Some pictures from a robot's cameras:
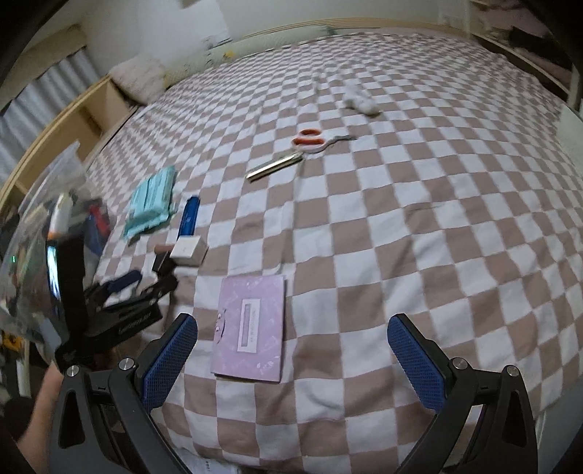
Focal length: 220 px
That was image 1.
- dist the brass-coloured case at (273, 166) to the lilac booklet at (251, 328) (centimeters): 21.0
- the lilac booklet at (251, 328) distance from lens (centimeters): 18.3
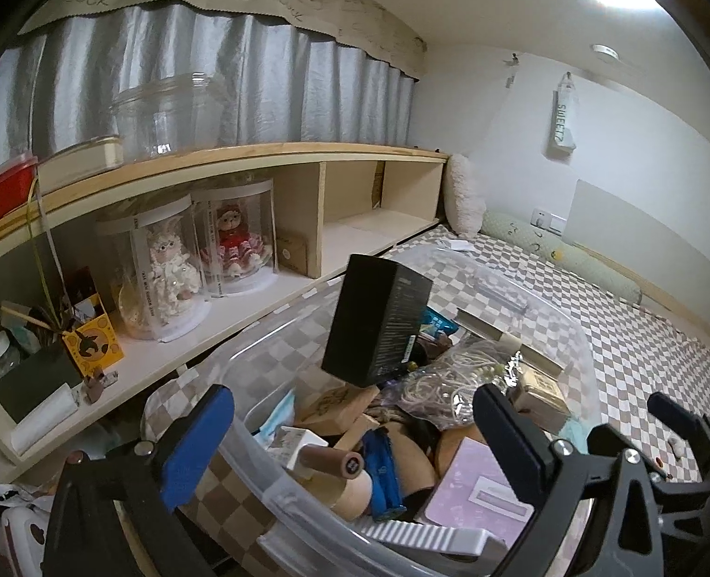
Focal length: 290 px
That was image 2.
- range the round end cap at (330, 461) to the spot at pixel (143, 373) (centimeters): 35.8
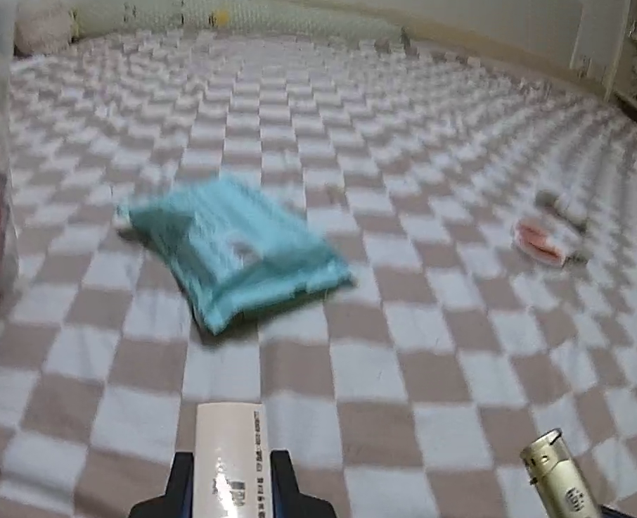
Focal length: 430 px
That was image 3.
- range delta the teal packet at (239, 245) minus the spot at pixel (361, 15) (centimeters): -85.0
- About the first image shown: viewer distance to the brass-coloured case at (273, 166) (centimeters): 29.0
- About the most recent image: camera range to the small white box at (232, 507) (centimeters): 8.4
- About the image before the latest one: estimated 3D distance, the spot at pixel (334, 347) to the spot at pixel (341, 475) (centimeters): 11.1
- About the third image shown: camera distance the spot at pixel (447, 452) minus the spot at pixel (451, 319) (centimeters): -8.0
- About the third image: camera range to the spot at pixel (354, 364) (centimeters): 22.5
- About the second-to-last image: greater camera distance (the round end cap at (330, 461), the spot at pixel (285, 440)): spot at pixel (285, 440)
